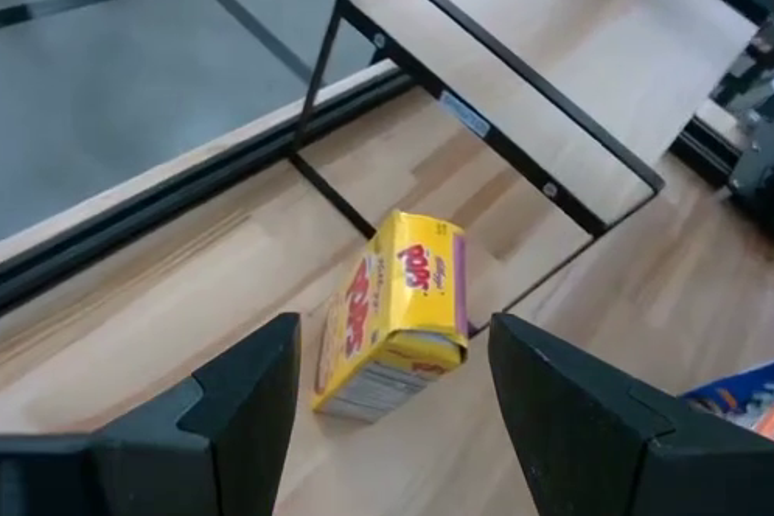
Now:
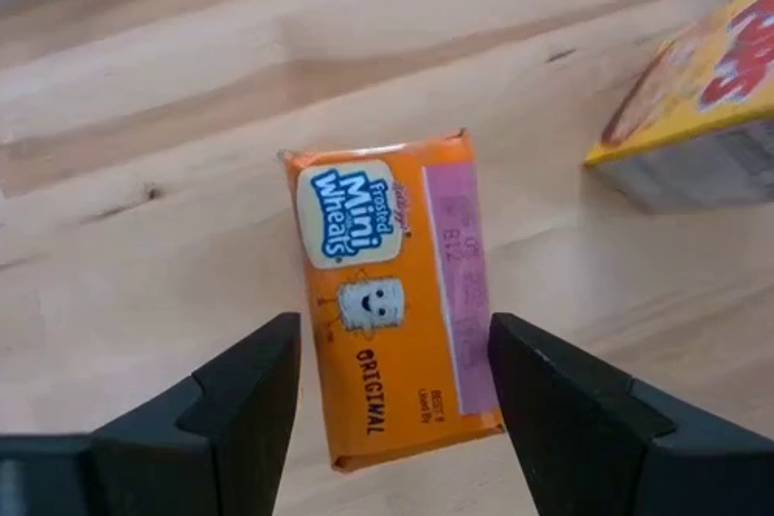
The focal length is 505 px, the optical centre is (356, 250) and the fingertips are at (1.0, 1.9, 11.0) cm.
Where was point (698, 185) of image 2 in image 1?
[376, 400]
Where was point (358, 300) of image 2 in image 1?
out of view
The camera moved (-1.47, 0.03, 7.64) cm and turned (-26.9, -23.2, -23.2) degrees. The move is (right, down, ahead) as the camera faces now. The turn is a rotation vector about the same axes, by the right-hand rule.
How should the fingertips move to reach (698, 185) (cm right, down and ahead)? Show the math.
In image 1: (376, 400)
Lens distortion: small
Without the rotation = (376, 400) rotated by (26.9, 23.2, 23.2) degrees = (573, 203)
Shift in x = 573 - 698 = -125 px
Pixels from centre = 573 - 356 = 217 px
Depth = (focal length * move right - pixels from centre * move ahead) / shift = (505 * (-1.47) - 217 * 7.64) / (-125) = (-742.35 - 1657.88) / (-125) = -2400.23 / (-125) = 19.2 cm
Right of the camera ≈ 13.2 cm
Down from the camera ≈ -2.5 cm
From the fingertips = (right, down, depth) - fingertips = (13.2, -2.5, 19.2) - (1.0, 1.9, 11.0) = (12.2, -4.4, 8.2) cm
Would the fingertips close on that exact spot? no
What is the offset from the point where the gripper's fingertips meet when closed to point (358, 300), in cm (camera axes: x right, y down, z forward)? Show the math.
In image 1: out of view, so can't triangulate
Estimated depth ≈ 10.6 cm
Right of the camera = (x - centre x) * depth / focal length = (358 - 356) * 10.6 / 505 = 0.0 cm
Down from the camera = (y - centre y) * depth / focal length = (300 - 250) * 10.6 / 505 = 1.0 cm
From the fingertips = (right, down, depth) - fingertips = (0.0, 1.0, 10.6) - (1.0, 1.9, 11.0) = (-1.0, -0.9, -0.4) cm
Would the fingertips close on that exact spot? yes
